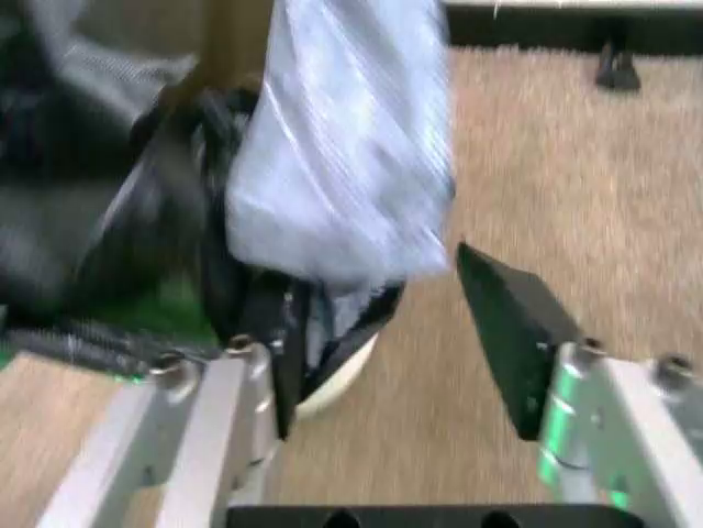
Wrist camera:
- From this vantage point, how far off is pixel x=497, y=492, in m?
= 0.288
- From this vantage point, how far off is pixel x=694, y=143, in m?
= 0.394
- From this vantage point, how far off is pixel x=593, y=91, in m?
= 0.441
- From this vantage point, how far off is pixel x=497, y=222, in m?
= 0.393
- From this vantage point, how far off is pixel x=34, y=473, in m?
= 0.371
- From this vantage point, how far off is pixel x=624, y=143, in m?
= 0.407
